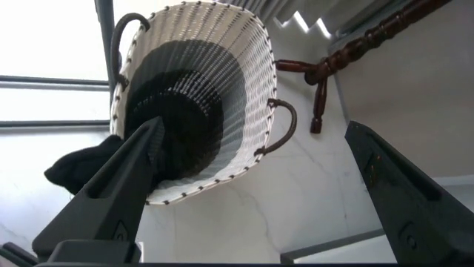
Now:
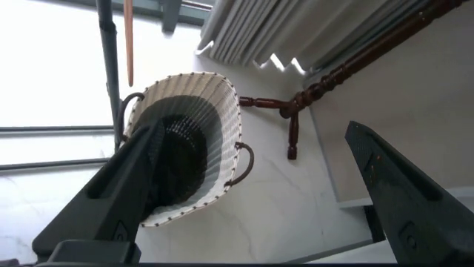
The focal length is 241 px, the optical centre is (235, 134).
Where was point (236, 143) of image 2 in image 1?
[269, 100]
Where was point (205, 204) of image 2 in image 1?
[231, 177]
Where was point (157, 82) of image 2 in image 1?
[167, 8]
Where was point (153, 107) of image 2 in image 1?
[159, 50]
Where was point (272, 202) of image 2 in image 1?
[293, 180]
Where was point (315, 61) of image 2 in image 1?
[343, 22]
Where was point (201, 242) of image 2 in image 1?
[213, 224]
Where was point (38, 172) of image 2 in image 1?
[13, 134]
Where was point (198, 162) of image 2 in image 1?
[210, 130]
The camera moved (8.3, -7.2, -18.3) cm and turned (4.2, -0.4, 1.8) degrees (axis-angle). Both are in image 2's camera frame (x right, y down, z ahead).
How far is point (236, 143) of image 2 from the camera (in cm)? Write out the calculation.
In image 1: (269, 100)
Lens distortion: small
With the camera's turn undone = (269, 100) rotated by (-4.2, 0.4, -1.8) degrees = (270, 117)
Shift in x = 270 - 236 = 34 px
Pixels from centre = 270 - 235 = 35 px
Depth = (focal length * move right - pixels from centre * move ahead) / shift = (241 * 8.3 - 35 * (-18.3)) / 34 = (2000.3 - (-640.5)) / 34 = 2640.8 / 34 = 77.7 cm
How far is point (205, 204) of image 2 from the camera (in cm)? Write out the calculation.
In image 1: (231, 177)
Lens distortion: small
With the camera's turn undone = (231, 177) rotated by (-4.2, 0.4, -1.8) degrees = (234, 196)
Shift in x = 234 - 205 = 29 px
Pixels from centre = 234 - 235 = -1 px
Depth = (focal length * move right - pixels from centre * move ahead) / shift = (241 * 8.3 - (-1) * (-18.3)) / 29 = (2000.3 - 18.3) / 29 = 1982 / 29 = 68.3 cm
